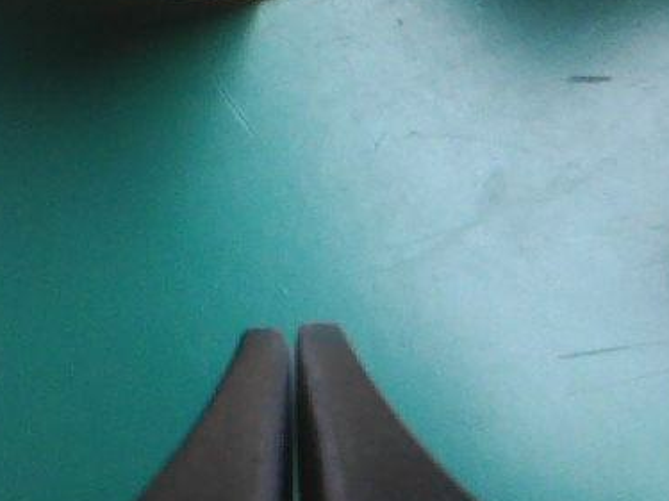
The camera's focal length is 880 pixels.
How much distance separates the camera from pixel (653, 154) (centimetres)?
About 19.8cm from the camera.
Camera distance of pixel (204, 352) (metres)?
Roughly 0.200m from the viewpoint.
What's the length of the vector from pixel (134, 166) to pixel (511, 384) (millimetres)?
That's roughly 98mm.
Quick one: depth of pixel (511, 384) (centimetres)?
19.4cm, roughly.
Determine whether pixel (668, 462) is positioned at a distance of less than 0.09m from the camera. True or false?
False.
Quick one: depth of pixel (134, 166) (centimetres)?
I'd estimate 20.7cm.
